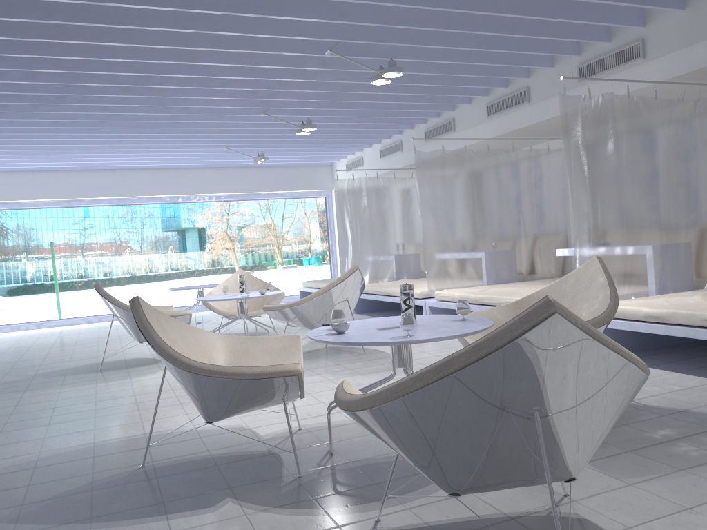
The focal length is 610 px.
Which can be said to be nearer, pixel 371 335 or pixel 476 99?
pixel 371 335

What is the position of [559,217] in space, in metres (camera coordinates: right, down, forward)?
(2.36, -0.54, 7.02)

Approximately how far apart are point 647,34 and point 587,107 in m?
1.03

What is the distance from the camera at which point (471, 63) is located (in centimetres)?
545

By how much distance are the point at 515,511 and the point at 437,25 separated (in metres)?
3.57

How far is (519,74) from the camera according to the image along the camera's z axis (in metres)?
6.05

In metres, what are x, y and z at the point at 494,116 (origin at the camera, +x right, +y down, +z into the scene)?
(1.54, -1.61, 6.67)

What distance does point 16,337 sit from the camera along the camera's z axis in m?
8.53

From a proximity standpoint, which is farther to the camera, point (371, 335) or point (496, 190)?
point (496, 190)

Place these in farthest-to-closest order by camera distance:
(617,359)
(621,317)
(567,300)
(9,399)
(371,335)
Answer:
(9,399) → (621,317) → (567,300) → (371,335) → (617,359)

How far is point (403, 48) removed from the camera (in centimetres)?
517

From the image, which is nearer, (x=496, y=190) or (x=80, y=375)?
(x=80, y=375)

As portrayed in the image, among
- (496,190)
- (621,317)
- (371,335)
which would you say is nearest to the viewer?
(371,335)

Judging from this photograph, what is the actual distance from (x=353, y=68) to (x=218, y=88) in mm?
1277

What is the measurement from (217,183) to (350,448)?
330 inches

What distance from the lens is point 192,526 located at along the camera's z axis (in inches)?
81.5

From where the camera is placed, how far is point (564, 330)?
1.37 metres

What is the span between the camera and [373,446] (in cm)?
275

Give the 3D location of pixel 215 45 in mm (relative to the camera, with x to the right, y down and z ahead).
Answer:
(-1028, -1641, 4568)

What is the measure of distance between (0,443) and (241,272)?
157 inches

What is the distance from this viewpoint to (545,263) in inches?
273

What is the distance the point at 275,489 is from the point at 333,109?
17.0 feet

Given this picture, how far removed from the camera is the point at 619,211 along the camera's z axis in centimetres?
442
